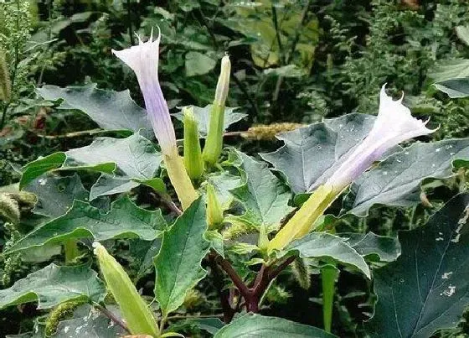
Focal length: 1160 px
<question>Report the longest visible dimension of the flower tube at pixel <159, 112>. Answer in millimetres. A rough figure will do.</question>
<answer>87 mm.</answer>
